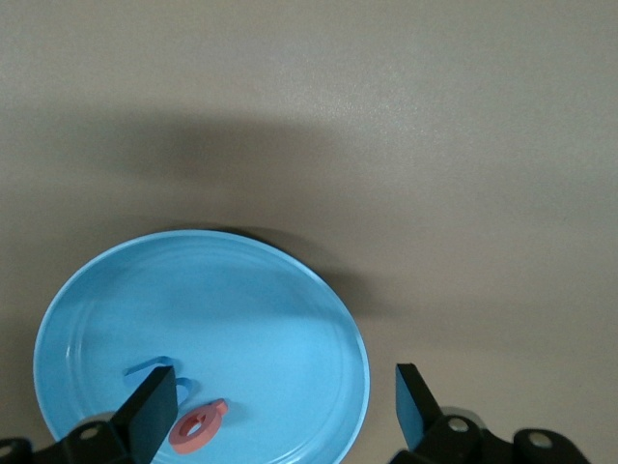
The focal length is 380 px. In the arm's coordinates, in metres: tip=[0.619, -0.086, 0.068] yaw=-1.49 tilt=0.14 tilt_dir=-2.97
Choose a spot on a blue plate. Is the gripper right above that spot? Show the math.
Blue plate: pixel (241, 309)
Spot straight below the gripper: (290, 305)
Error right in the image: about -0.030 m
Error up in the image: about -0.004 m
Image right, in the arm's axes = (cos(yaw), sin(yaw)) = (cos(-1.49), sin(-1.49)) = (0.081, -0.997)
Image up, in the arm's axes = (-sin(yaw), cos(yaw)) = (0.997, 0.081)
Move = error right * image right + error up * image up = -0.030 * (0.081, -0.997) + (-0.004) * (0.997, 0.081) = (-0.006, 0.030) m
Target = tip + move = (0.619, -0.086) + (-0.006, 0.030) = (0.613, -0.056) m
Distance to move = sqrt((-0.006)^2 + 0.030^2) = 0.031 m
Lined up (within 0.02 m)? 0.031 >= 0.02, so no
